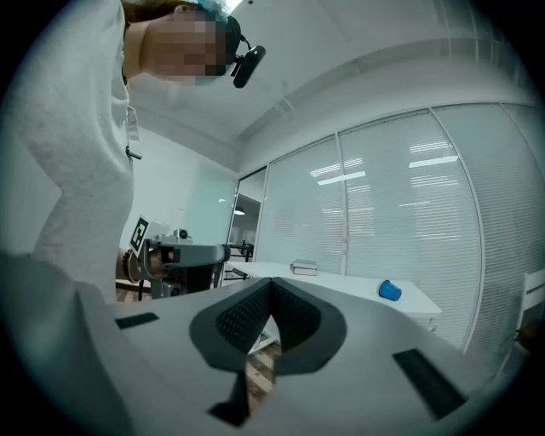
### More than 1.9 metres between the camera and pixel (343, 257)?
no

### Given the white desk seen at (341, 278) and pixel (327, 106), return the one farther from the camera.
pixel (327, 106)

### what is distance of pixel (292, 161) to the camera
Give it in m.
approx. 1.64 metres

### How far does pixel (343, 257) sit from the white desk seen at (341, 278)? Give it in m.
approx. 0.22 metres

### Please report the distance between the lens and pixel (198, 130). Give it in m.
approx. 2.08 metres

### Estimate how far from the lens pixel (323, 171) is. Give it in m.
approx. 1.29 metres

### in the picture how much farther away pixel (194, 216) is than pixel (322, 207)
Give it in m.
approx. 0.75 metres

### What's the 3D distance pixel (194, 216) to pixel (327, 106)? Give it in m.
approx. 2.62 metres

